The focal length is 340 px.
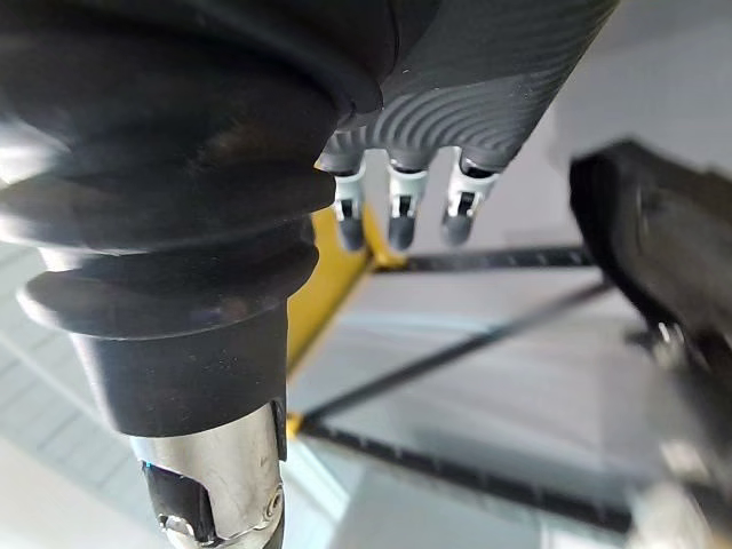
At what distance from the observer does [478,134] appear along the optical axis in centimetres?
10.3

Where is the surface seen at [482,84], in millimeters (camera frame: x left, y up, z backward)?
(-30, 49, -83)

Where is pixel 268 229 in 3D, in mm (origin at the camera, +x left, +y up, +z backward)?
(16, 11, -62)

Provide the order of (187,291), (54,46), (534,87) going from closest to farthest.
(54,46), (187,291), (534,87)

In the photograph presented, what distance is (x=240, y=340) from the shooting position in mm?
72

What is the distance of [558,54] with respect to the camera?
2.98 inches

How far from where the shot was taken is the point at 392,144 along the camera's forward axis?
11.0 cm

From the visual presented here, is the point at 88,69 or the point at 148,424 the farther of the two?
the point at 148,424

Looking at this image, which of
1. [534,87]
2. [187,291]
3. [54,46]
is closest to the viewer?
[54,46]

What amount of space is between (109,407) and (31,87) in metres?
0.06

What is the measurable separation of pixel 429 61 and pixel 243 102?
4.4 cm

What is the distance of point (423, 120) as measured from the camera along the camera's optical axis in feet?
0.31

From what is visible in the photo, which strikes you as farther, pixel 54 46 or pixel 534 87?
pixel 534 87

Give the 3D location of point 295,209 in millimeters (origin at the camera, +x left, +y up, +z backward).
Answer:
(11, 14, -63)

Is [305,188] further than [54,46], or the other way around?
[305,188]

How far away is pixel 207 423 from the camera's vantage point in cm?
7.4

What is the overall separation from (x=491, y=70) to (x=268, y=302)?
71 mm

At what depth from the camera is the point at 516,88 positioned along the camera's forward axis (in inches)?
3.37

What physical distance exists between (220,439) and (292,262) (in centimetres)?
4.3

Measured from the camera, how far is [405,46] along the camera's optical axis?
0.218 feet

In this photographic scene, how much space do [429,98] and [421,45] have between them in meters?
0.02

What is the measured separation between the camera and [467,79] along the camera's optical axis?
0.264ft

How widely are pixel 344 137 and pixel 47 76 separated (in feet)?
0.24
